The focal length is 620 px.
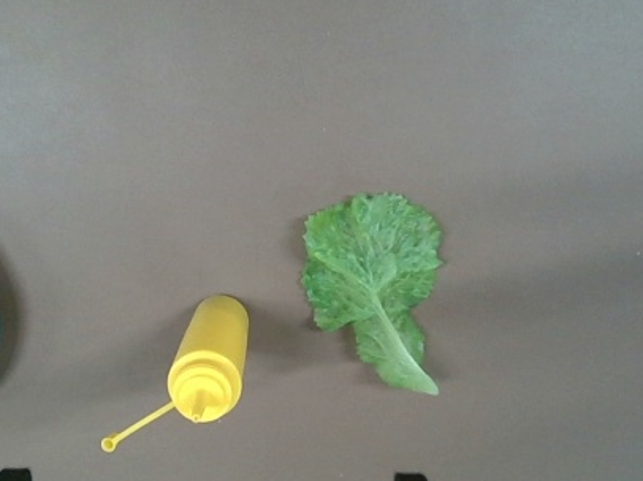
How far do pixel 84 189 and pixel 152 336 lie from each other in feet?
0.45

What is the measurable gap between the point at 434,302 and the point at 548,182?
0.13 m

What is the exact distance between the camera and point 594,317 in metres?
0.54

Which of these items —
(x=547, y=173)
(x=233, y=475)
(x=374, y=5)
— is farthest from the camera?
(x=233, y=475)

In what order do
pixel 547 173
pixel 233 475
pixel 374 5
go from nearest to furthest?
1. pixel 374 5
2. pixel 547 173
3. pixel 233 475

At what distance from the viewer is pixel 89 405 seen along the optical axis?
52.7cm

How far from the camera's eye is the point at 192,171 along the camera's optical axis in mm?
493

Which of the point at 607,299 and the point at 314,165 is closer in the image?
the point at 314,165

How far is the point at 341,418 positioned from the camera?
0.54 meters

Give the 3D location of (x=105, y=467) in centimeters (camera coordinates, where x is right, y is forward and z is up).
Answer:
(-19.9, 53.9, -21.0)

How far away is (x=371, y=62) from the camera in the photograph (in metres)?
0.48

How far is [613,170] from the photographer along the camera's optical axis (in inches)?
20.16

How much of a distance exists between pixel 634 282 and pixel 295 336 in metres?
0.28

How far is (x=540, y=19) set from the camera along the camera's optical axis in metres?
0.49

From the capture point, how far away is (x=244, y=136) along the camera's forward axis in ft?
1.61

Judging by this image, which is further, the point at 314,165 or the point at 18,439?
the point at 18,439

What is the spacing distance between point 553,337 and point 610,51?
23.2cm

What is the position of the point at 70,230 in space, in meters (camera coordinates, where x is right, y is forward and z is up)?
(-0.211, 0.496, 0.009)

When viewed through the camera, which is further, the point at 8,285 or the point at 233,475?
the point at 233,475

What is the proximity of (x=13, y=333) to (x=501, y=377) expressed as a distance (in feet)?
1.40

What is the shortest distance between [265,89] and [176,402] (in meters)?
0.25

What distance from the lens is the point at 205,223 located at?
502mm

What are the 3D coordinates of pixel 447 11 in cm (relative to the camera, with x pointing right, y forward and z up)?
(9.4, 48.1, 17.3)
